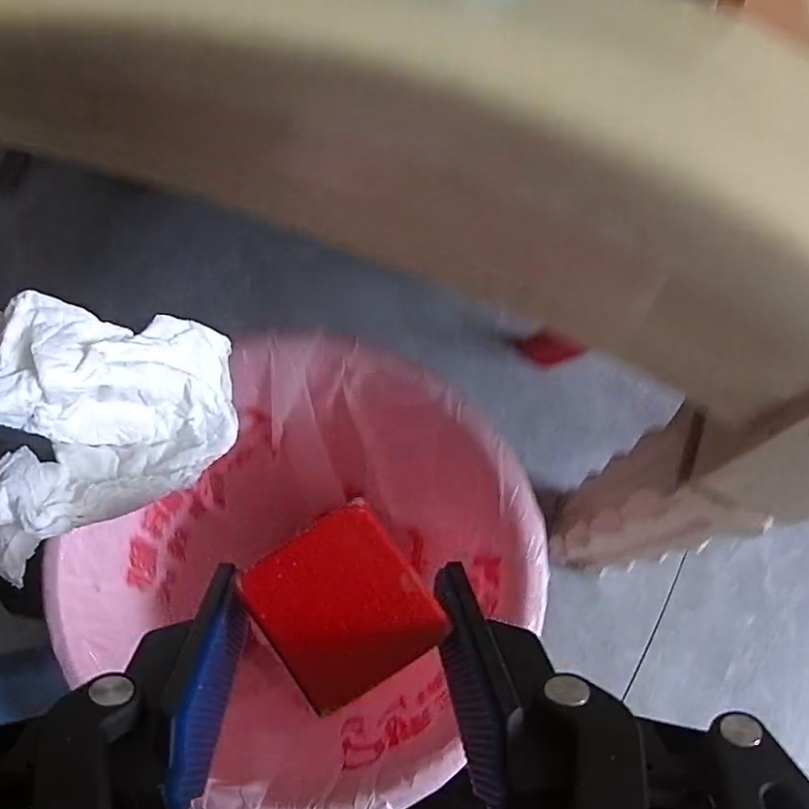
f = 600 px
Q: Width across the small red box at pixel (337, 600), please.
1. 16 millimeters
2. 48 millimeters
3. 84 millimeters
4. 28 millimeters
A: 4.
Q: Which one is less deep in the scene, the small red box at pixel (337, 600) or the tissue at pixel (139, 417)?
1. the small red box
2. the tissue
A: 1.
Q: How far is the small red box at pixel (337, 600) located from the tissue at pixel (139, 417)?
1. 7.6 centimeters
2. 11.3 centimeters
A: 1.
